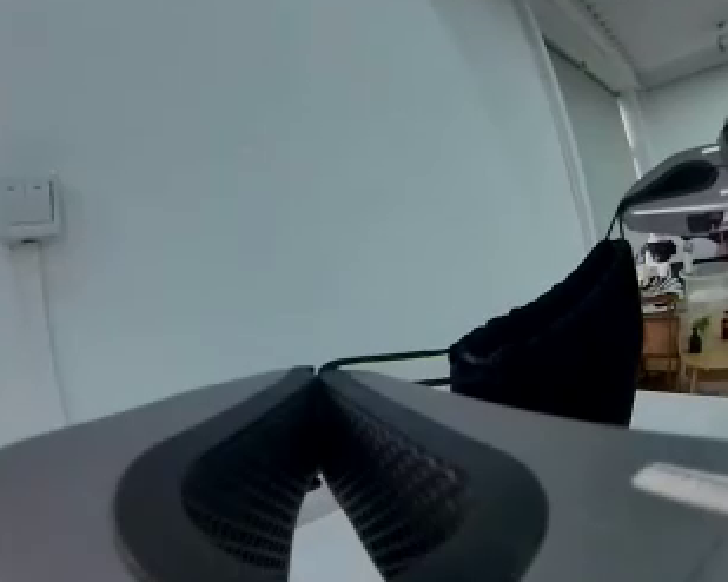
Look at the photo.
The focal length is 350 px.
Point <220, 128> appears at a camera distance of 0.506 m.
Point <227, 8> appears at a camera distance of 0.485 m.
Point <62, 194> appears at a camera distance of 0.368 m.
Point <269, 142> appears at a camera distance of 0.565 m.
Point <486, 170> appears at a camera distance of 1.023 m.
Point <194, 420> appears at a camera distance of 0.076 m.
